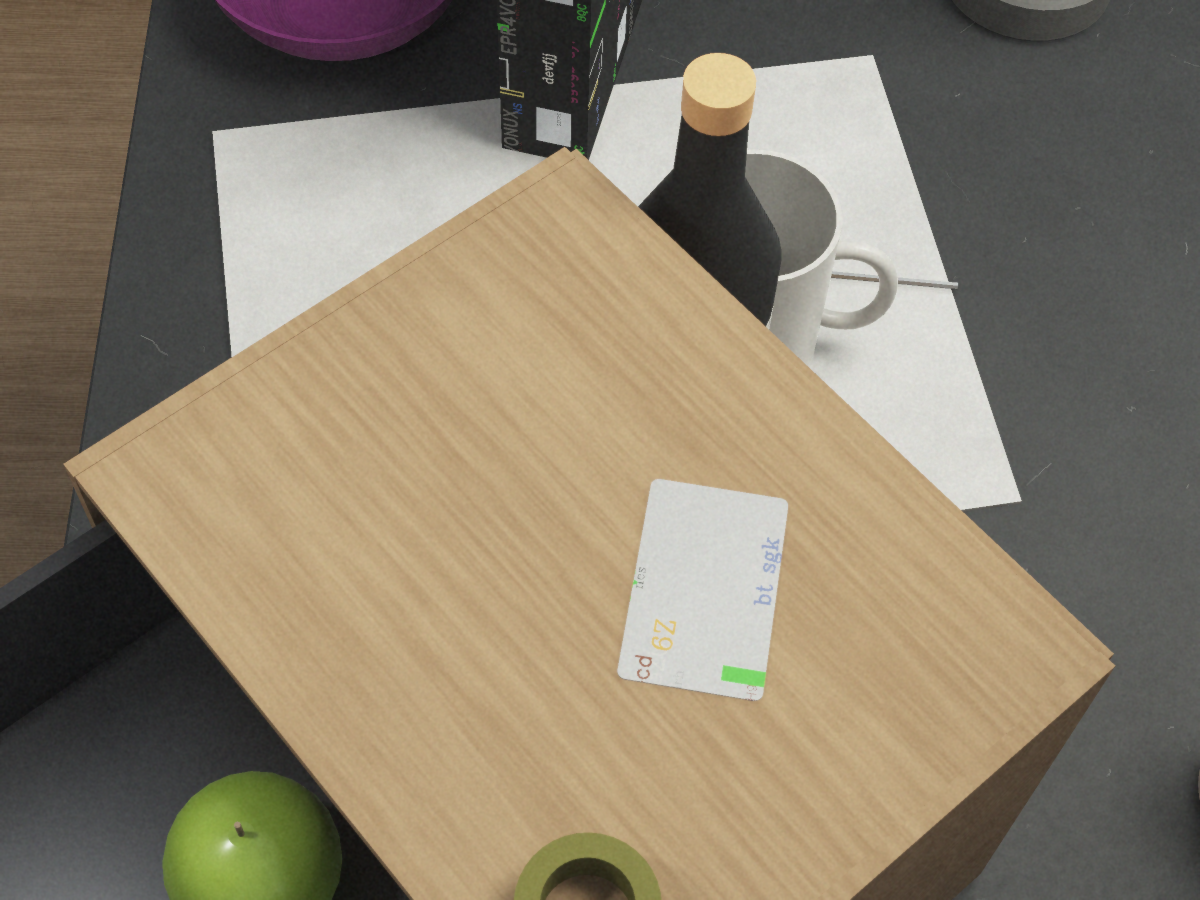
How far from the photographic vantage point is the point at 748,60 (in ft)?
3.810

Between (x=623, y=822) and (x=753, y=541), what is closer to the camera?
(x=623, y=822)

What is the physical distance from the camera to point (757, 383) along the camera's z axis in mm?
738

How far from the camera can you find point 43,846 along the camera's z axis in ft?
2.468

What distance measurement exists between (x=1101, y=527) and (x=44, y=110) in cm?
131.7

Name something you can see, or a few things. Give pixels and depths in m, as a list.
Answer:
- card (704,590): 0.689 m

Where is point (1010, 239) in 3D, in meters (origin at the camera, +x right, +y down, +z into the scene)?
(0.246, -0.126, 1.093)

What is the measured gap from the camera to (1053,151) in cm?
112.9

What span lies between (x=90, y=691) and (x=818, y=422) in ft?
1.094

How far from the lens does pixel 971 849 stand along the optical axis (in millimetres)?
783

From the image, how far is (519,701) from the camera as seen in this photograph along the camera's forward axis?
2.182ft

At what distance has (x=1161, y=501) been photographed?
3.288 ft

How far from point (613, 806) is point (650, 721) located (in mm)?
35

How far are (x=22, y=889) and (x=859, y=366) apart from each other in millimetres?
535

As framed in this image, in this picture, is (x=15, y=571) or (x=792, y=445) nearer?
(x=792, y=445)

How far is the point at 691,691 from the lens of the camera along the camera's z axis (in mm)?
669

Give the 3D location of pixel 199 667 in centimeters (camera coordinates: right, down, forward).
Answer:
(-17.4, 9.5, 79.5)
